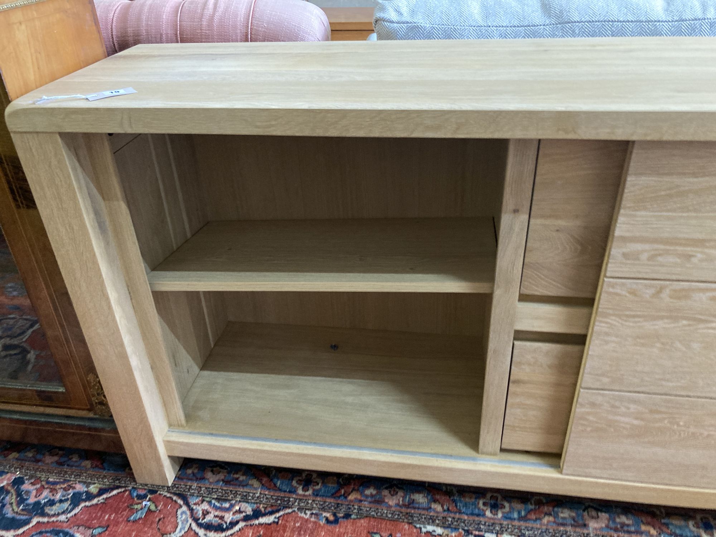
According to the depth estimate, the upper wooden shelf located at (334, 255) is 1.32 m from the camera.
